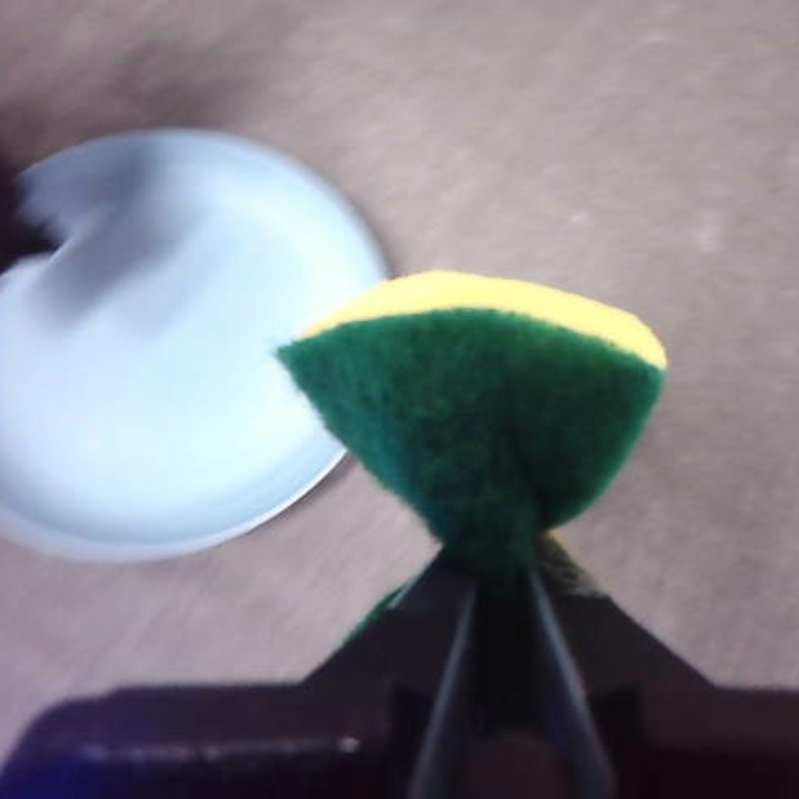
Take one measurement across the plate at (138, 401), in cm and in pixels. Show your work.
Physical span: about 20.1 cm
Edges: (108, 561), (211, 132)
Span in the image = sqrt((211 - 108)^2 + (561 - 132)^2) = 441 px
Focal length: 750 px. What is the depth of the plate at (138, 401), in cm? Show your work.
Depth = focal length * physical span / span in the image = 750 * 20.1 / 441 = 34.2 cm
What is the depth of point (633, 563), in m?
0.358
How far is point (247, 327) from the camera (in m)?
0.355
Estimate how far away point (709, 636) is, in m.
0.352
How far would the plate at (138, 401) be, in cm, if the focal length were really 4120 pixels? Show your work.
Depth = focal length * physical span / span in the image = 4120 * 20.1 / 441 = 187.8 cm
